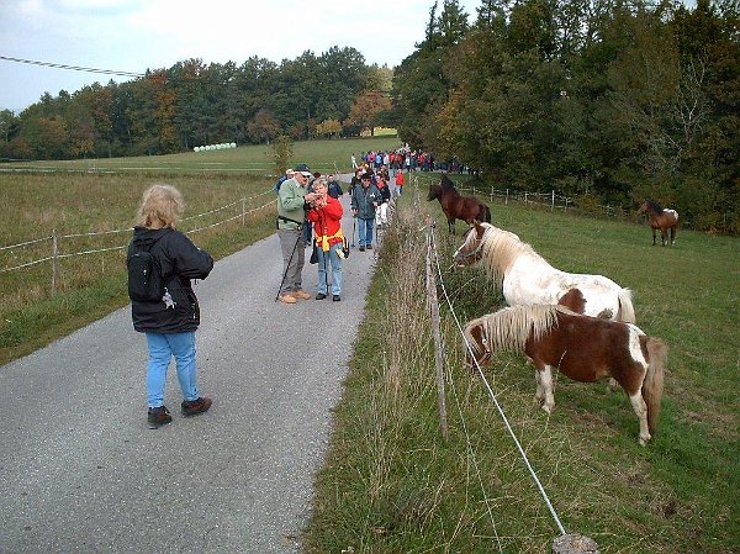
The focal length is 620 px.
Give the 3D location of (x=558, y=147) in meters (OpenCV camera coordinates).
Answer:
(10.72, -7.38, 35.28)

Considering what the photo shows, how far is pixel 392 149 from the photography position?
71500 mm

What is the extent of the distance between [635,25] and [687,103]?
5728 millimetres

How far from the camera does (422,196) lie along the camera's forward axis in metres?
29.4

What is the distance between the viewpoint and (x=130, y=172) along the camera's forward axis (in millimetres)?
50000

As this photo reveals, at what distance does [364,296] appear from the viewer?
965 centimetres

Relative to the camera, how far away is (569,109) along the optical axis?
34250mm

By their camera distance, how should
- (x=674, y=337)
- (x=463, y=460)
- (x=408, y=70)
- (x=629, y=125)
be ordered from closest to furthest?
(x=463, y=460) → (x=674, y=337) → (x=629, y=125) → (x=408, y=70)

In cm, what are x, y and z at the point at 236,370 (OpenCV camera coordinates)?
(-136, 95, 630)

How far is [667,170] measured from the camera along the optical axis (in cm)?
3150

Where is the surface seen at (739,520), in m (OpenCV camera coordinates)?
(2.77, 1.83, 4.65)

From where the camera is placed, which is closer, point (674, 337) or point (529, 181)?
point (674, 337)

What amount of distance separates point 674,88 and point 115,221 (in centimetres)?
2660

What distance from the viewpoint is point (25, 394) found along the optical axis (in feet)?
18.6

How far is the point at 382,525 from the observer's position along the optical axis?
138 inches

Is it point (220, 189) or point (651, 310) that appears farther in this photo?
point (220, 189)

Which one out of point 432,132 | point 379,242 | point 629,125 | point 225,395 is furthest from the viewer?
point 432,132

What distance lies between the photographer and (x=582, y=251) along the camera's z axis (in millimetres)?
17375

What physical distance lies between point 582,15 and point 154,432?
3916cm

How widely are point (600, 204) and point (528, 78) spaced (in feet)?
26.9

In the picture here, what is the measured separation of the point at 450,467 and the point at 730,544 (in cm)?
208

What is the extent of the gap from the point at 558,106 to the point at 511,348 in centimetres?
3167
